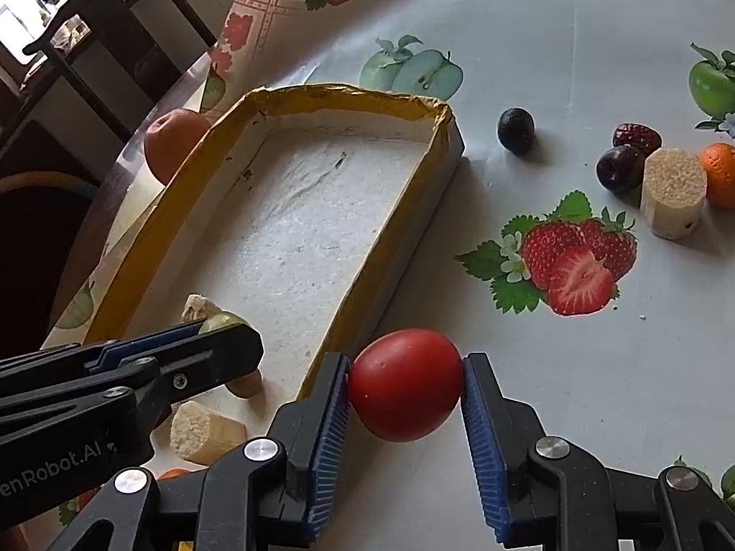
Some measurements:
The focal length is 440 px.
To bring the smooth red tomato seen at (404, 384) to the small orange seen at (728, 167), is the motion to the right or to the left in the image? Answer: right
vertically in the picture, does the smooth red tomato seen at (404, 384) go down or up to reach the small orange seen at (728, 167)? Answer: up
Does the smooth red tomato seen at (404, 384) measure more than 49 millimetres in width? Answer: no
